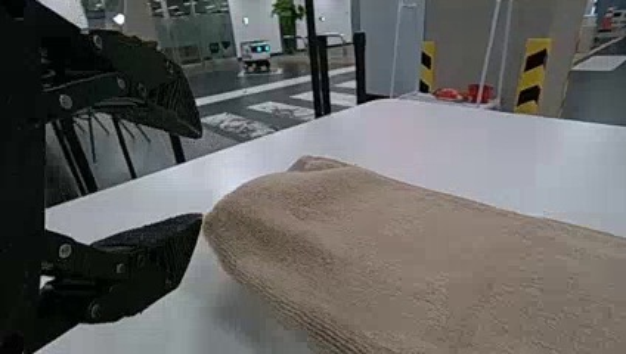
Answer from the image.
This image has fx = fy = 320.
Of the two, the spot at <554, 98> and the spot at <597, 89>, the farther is the spot at <597, 89>.
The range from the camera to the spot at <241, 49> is 7.13 m.
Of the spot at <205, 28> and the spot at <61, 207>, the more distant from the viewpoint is the spot at <205, 28>.
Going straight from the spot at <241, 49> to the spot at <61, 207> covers 7.51 m.
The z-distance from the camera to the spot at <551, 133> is 0.39 m.
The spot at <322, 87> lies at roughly 2.30 m from the camera.
